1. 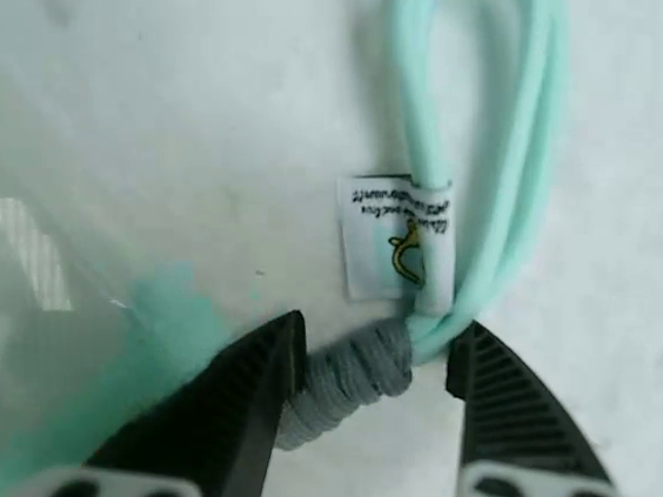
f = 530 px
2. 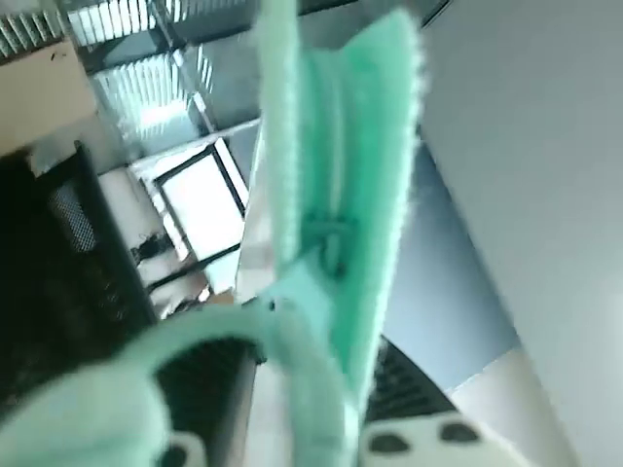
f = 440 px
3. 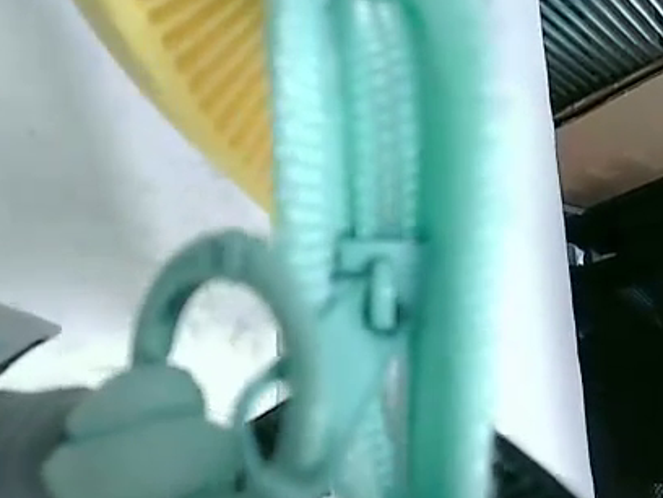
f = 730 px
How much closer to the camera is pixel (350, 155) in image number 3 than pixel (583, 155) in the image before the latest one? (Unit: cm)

130.7

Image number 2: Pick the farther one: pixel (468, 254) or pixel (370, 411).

pixel (468, 254)

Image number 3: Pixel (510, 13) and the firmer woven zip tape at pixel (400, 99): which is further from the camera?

pixel (510, 13)

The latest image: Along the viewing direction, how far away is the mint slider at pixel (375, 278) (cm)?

9.2

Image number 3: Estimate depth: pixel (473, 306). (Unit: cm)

8.9

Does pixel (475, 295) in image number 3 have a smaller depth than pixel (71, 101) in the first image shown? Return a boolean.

true

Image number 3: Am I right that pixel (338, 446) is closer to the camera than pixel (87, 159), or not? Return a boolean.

true

